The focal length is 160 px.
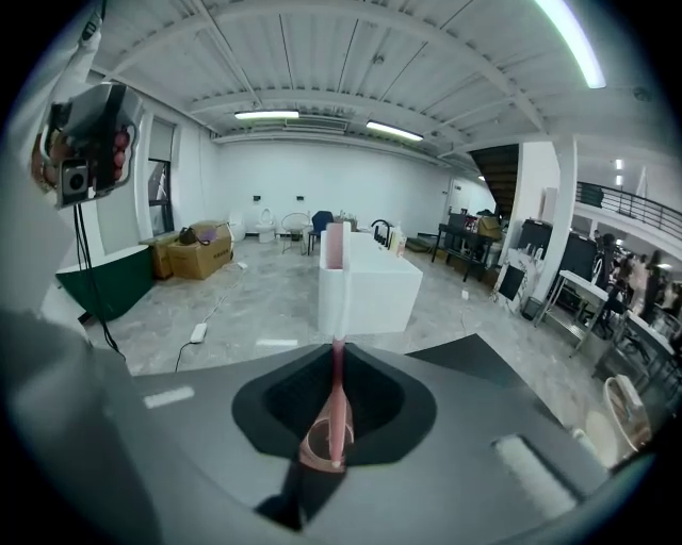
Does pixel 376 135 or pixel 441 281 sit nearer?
pixel 441 281

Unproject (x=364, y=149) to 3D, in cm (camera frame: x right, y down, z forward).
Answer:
(63.2, -318.1, 370.8)

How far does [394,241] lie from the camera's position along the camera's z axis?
1.48 metres

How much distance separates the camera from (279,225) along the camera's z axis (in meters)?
4.20

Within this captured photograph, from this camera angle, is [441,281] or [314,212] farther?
[314,212]

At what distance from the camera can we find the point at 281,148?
345.1 centimetres

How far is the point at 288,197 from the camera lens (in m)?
3.97

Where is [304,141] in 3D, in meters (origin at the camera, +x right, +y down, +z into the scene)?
(-0.947, -3.268, 3.438)

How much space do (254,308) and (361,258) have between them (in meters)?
1.15

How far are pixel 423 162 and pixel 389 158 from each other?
1094 mm

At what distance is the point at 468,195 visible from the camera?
173.96 inches

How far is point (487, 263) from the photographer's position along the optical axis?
7.840 feet

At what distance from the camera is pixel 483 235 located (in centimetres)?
227.3

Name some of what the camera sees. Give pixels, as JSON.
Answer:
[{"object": "toothbrush", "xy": [338, 410]}]

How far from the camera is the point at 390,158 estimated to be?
3.85 m

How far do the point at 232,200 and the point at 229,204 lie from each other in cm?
15.6

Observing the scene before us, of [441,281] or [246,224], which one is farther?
[246,224]

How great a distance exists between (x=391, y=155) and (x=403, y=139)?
0.54 m
